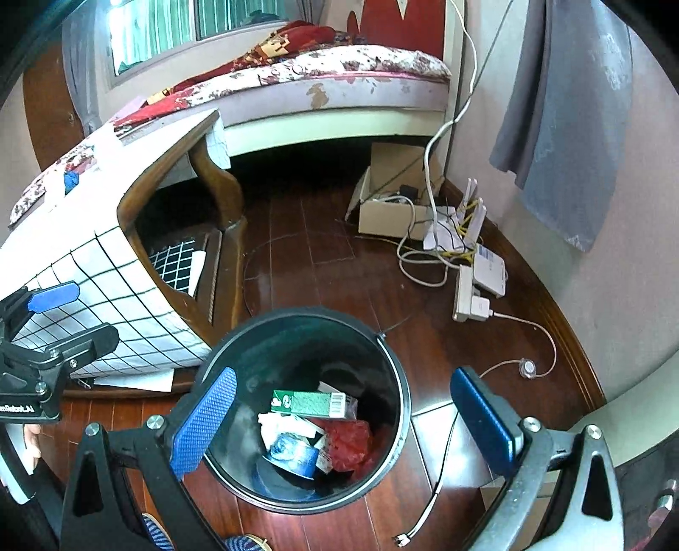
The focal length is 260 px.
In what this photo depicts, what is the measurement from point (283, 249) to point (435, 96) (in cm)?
70.1

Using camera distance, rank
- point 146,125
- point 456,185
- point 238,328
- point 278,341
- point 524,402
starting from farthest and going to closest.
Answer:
point 456,185 > point 146,125 > point 524,402 > point 278,341 > point 238,328

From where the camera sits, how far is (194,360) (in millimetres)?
335

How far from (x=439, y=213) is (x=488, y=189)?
0.192 metres

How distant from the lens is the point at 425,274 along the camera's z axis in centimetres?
67.2

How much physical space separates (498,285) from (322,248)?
1.666ft

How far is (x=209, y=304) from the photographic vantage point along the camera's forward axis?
0.528 meters

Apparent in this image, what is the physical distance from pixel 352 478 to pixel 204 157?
73.9 centimetres

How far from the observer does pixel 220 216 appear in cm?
67.3

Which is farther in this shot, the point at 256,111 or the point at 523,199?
the point at 256,111

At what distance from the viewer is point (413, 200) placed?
2.778 feet

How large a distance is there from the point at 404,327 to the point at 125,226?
1.789ft

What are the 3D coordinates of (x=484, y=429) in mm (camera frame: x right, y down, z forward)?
(50, 48, 72)

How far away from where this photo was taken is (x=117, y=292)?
199mm

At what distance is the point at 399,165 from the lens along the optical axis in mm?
839

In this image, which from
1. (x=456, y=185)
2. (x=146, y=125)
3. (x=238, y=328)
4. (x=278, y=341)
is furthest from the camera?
(x=456, y=185)

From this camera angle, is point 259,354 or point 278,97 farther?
point 278,97

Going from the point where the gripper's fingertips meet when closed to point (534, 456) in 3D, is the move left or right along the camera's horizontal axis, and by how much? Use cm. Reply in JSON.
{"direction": "right", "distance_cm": 5.3}

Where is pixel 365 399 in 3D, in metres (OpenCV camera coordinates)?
(0.037, 0.172, 0.393)

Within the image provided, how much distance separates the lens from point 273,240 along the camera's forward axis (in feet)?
2.571

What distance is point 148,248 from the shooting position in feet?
2.199

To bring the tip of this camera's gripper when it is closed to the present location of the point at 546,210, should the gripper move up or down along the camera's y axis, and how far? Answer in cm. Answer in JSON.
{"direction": "up", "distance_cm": 17.6}

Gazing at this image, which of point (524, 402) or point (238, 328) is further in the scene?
point (524, 402)

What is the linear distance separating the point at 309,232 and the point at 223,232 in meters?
0.265

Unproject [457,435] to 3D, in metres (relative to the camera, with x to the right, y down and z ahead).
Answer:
(0.223, 0.279, 0.413)

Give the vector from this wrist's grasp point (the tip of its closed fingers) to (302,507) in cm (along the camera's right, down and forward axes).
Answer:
(-3.7, 16.1, 4.7)

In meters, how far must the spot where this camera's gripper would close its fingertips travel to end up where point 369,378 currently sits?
0.242
